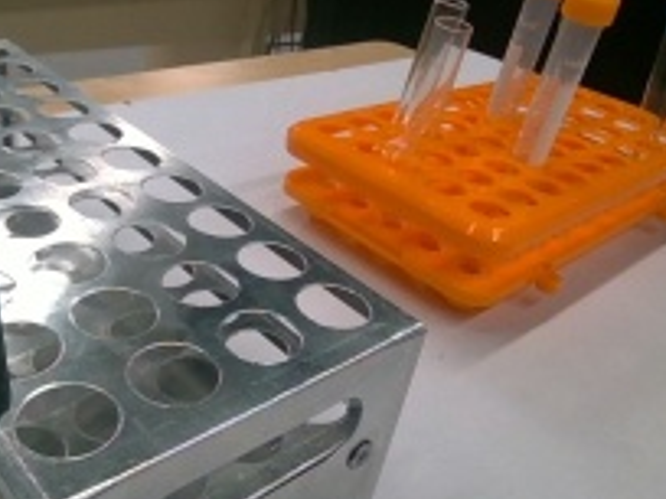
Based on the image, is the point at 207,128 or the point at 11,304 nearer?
the point at 11,304

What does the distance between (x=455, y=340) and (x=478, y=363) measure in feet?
0.048

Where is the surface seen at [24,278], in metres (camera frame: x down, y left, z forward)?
(0.007, 0.072, 0.160)

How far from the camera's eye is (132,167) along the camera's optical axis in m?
0.220

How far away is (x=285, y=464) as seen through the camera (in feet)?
0.540

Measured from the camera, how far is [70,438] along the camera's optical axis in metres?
0.124

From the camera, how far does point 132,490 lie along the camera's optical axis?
0.403 feet

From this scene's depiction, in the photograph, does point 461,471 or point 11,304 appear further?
point 461,471

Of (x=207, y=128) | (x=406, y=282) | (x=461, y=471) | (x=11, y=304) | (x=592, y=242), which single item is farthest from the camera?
(x=207, y=128)

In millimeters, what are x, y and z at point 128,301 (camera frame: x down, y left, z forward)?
(12, 47, 160)

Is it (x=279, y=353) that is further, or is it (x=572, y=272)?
(x=572, y=272)

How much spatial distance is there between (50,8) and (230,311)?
1655mm

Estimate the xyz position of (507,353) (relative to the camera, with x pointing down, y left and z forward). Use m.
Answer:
(0.043, -0.071, 0.297)

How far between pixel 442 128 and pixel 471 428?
174mm

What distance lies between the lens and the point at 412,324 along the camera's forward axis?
0.176m

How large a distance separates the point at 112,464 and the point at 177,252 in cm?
7.1

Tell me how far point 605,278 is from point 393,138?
0.128 metres

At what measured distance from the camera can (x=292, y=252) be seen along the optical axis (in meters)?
0.194

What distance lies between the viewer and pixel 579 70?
31.8 centimetres

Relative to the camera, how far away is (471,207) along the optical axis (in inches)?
11.95

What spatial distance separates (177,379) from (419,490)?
0.365ft

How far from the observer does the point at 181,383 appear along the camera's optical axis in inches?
5.63

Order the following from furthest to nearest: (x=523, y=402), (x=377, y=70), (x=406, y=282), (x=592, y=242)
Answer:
(x=377, y=70) → (x=592, y=242) → (x=406, y=282) → (x=523, y=402)
